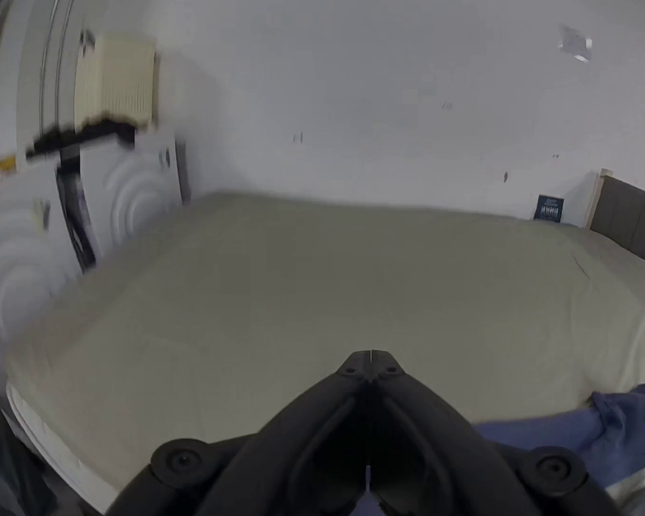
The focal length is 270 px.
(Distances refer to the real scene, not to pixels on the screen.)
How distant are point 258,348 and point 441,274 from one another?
444 millimetres

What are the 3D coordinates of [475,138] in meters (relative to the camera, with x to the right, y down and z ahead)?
(0.649, -0.525, 0.955)

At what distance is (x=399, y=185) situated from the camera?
1.128 meters

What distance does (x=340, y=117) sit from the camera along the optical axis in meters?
1.036

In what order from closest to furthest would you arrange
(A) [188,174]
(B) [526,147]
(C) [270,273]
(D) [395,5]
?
(C) [270,273] → (D) [395,5] → (B) [526,147] → (A) [188,174]

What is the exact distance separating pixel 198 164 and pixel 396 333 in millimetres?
1270

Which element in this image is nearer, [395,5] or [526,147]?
[395,5]

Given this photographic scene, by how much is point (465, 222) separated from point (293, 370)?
851 mm

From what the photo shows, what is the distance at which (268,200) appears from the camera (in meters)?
1.094

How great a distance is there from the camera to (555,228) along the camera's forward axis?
0.902 metres

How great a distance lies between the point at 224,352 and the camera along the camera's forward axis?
1.346ft

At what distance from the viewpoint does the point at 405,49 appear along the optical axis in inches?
33.09

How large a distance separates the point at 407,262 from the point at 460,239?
0.889 ft

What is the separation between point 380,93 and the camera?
956 millimetres

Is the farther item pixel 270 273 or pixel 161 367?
pixel 270 273

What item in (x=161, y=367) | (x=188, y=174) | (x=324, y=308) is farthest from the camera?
(x=188, y=174)

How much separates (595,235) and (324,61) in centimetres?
147.7

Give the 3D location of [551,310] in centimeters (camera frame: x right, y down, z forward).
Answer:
(50.9, 13.0, 45.0)

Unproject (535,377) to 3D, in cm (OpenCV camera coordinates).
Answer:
(33.8, 20.9, 31.8)

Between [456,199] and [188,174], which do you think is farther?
[188,174]

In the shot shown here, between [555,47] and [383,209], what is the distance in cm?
117.6

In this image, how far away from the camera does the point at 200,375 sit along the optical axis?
0.367 metres

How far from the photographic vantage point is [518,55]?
720 mm
